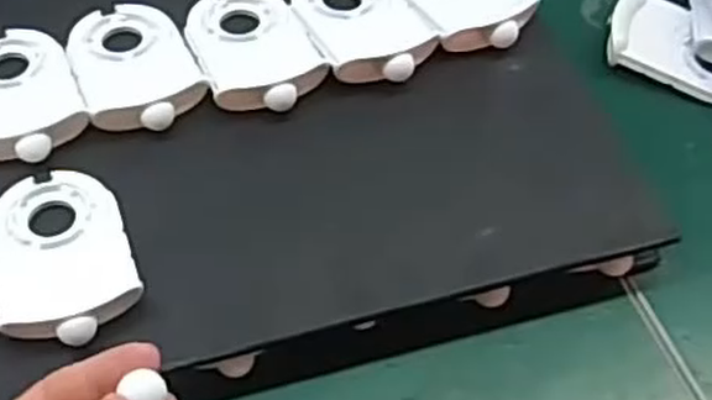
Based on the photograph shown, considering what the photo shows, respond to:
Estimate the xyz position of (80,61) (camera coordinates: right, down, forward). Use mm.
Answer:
(-139, -70, 463)

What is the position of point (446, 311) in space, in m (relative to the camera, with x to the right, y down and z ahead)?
(0.040, 0.050, 0.430)

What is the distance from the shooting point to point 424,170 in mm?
443

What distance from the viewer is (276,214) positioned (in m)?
0.430

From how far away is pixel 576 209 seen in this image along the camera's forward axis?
0.442m

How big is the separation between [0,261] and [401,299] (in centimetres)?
17.3

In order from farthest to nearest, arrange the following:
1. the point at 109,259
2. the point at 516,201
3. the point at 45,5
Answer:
1. the point at 45,5
2. the point at 516,201
3. the point at 109,259

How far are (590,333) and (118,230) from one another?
21.9 centimetres

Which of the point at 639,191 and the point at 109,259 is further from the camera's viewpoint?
the point at 639,191

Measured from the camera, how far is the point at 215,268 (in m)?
0.411

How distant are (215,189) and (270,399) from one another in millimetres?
98

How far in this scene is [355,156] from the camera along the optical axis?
17.61 inches

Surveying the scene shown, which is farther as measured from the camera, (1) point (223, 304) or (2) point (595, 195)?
(2) point (595, 195)

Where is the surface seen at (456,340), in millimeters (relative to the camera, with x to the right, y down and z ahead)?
(45, 63, 431)

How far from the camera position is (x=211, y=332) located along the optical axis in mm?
394

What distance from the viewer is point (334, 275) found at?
16.29 inches

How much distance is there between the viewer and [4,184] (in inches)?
16.46

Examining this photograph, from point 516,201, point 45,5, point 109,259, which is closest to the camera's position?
point 109,259

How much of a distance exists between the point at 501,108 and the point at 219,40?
5.76 inches

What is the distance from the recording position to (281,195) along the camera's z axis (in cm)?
43.4

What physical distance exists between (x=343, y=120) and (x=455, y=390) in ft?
0.452

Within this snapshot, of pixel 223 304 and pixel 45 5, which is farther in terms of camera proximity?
pixel 45 5

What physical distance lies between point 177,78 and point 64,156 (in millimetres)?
67
